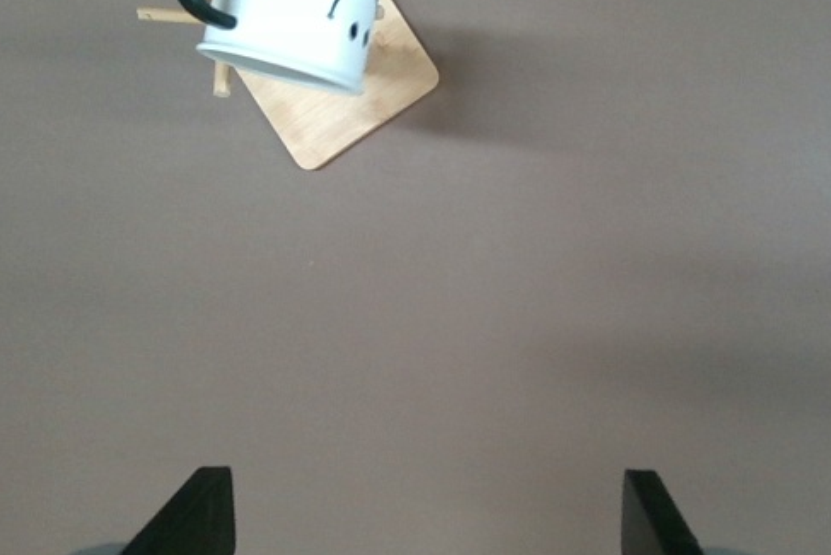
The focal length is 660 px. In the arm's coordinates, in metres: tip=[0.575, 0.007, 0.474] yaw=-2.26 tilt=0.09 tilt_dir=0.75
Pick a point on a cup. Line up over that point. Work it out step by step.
Cup: pixel (290, 9)
Where the gripper would land: (504, 281)
Gap right in the picture ≈ -0.096 m
Gap up in the picture ≈ 0.178 m
Picture right, in the arm's axes = (cos(yaw), sin(yaw)) = (cos(-2.26), sin(-2.26)) = (-0.636, -0.772)
Picture up, in the arm's axes = (-sin(yaw), cos(yaw)) = (0.772, -0.636)
Move = gap right × picture right + gap up × picture up = -0.096 × (-0.636, -0.772) + 0.178 × (0.772, -0.636) = (0.198, -0.039) m
Goal = tip + move = (0.575, 0.007) + (0.198, -0.039) = (0.773, -0.032) m
Length of the move = √(0.198² + (-0.039)²) = 0.202 m
Lined up already (within 0.02 m)? 0.202 ≥ 0.02, so no
